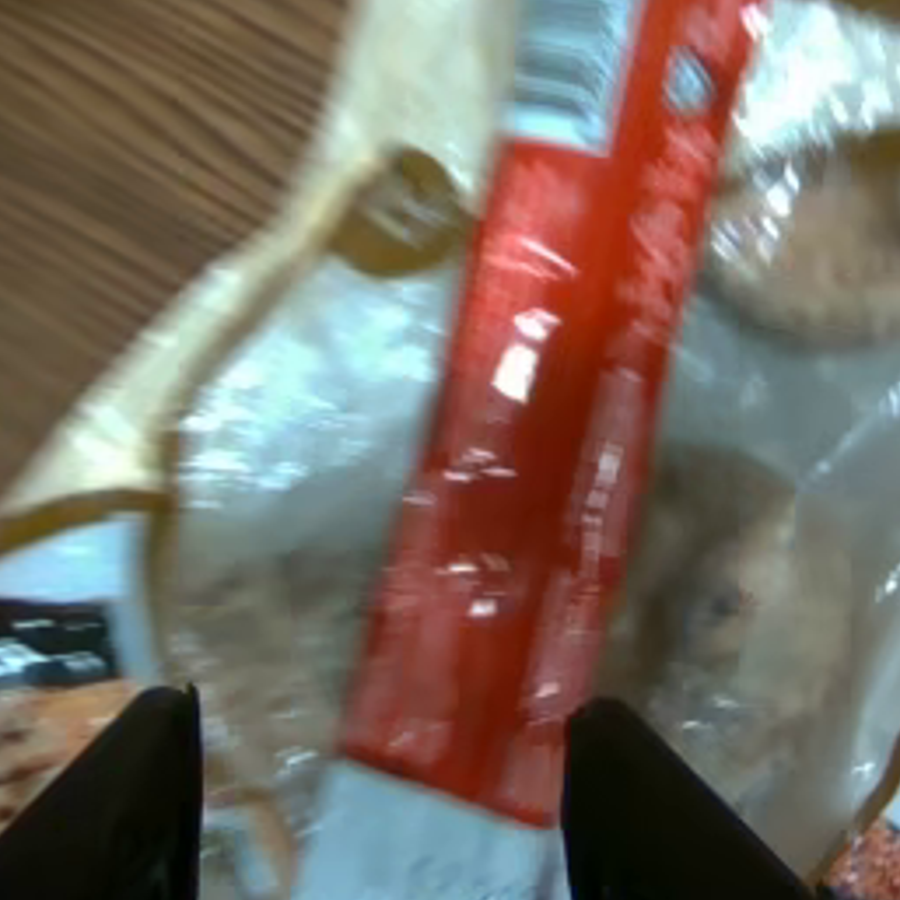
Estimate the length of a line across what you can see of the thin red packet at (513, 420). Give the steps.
True size: about 2.7 cm
Opposite edges: (438, 401), (648, 454)
Size in pixels = sqrt((648 - 438)^2 + (454 - 401)^2) = 217 px
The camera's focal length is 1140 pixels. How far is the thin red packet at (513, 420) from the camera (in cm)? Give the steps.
Distance = focal length * true size / size in pixels = 1140 * 2.7 / 217 = 14.2 cm
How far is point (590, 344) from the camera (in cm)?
14.4
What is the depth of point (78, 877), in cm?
6.3
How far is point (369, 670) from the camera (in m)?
0.143
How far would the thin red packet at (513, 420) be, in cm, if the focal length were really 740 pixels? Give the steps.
Distance = focal length * true size / size in pixels = 740 * 2.7 / 217 = 9.2 cm
